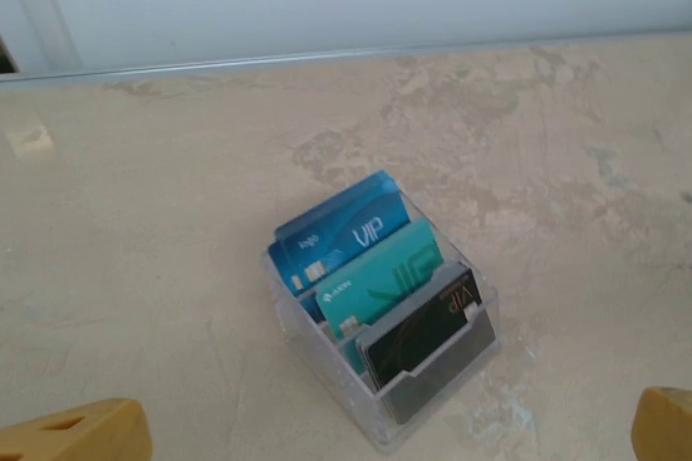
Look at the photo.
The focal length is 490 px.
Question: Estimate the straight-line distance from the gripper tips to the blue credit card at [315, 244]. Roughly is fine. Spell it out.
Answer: One hundred ninety-five millimetres

